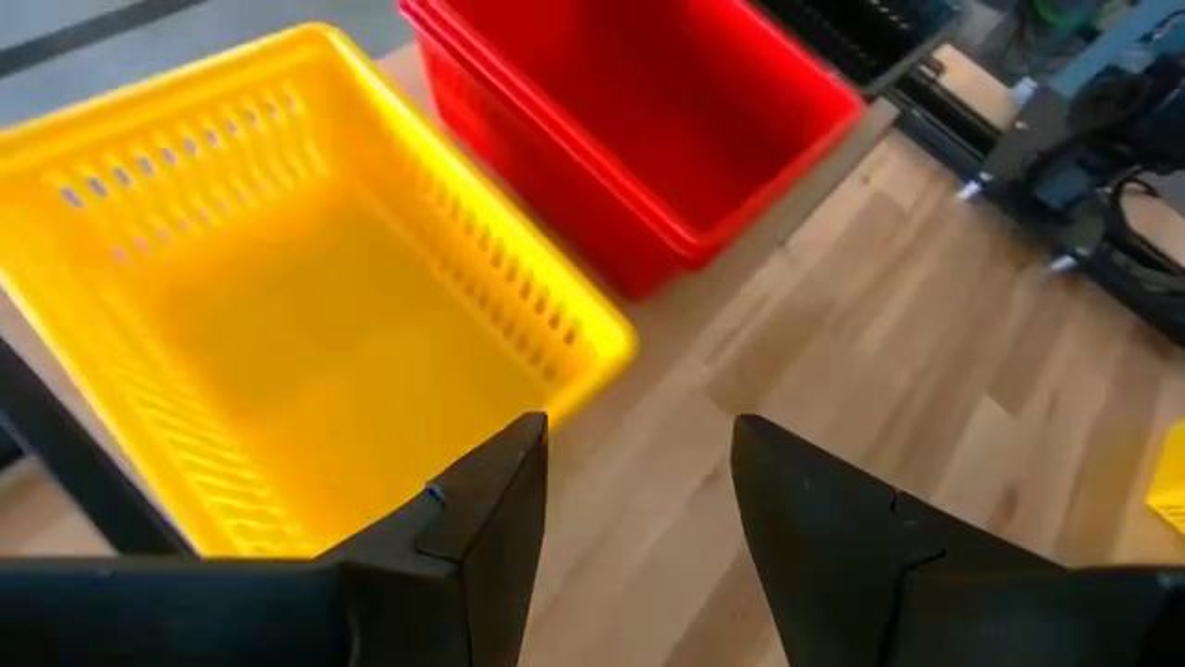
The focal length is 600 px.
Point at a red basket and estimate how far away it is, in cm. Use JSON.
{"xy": [648, 110], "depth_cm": 29.7}
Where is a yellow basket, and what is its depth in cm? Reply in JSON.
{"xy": [306, 308], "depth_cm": 21.8}
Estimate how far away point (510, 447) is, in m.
0.09
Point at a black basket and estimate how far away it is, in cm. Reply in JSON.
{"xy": [871, 36], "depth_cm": 33.1}
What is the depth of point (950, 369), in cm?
47.7
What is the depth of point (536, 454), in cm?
8.8
